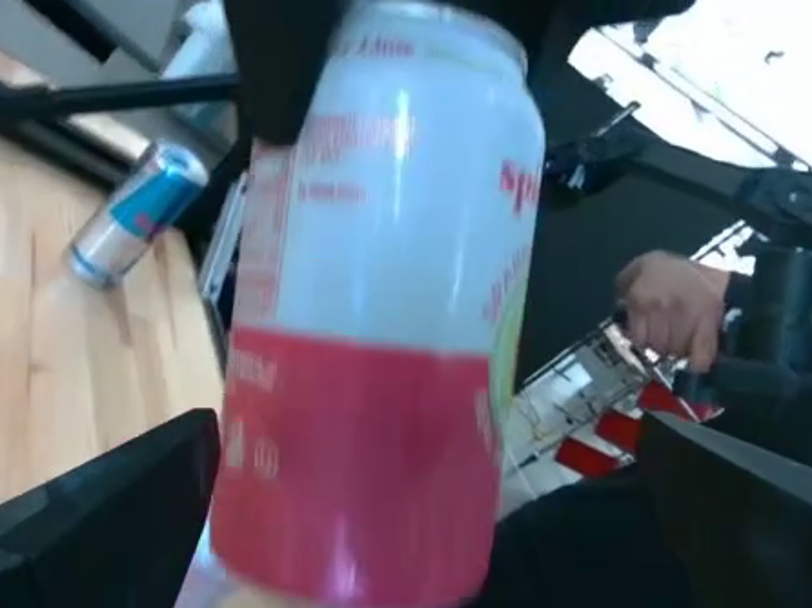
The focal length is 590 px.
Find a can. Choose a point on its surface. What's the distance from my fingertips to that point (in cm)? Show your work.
Where the fingertips would meet: pixel (431, 437), depth ≈ 11.0 cm
Can: pixel (390, 217), depth ≈ 10.7 cm
Ahead = object depth − fingertip depth = 10.7 − 11.0 = -0.3 cm
Right of the fingertips ≈ -0.8 cm
Down from the fingertips ≈ -4.0 cm
Straight-line distance = √(ahead² + right² + down²) = √((-0.3)² + (-0.8)² + (-4.0)²) = 4.1 cm
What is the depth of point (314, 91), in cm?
11.1
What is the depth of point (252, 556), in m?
0.115
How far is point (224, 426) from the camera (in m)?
0.123
